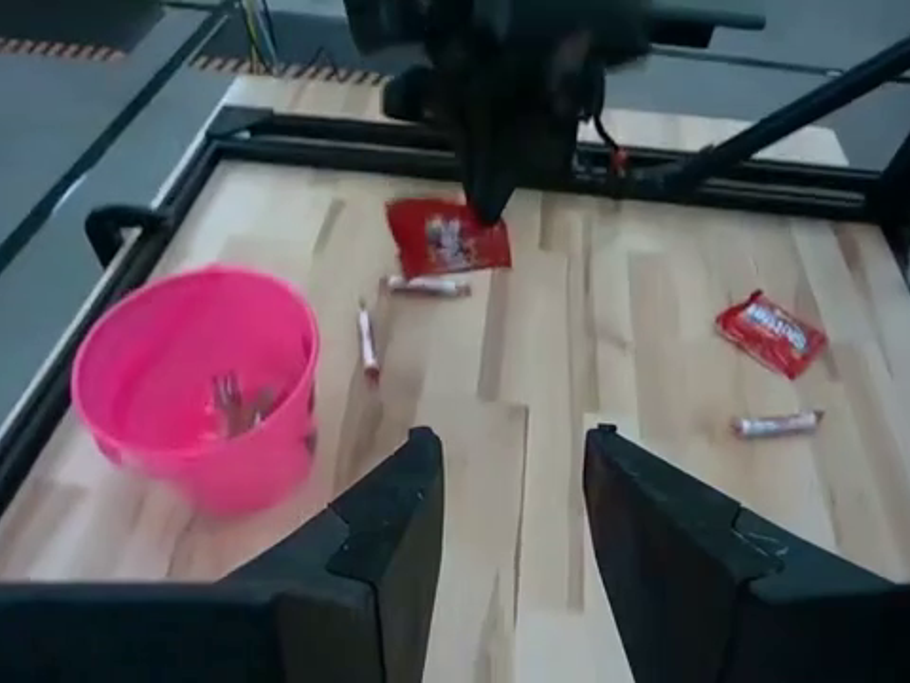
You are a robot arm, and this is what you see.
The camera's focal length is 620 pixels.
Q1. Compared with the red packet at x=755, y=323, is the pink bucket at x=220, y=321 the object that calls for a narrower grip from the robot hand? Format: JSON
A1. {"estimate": "no"}

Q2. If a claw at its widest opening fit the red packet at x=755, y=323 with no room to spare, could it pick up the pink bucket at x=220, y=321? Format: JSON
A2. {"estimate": "no"}

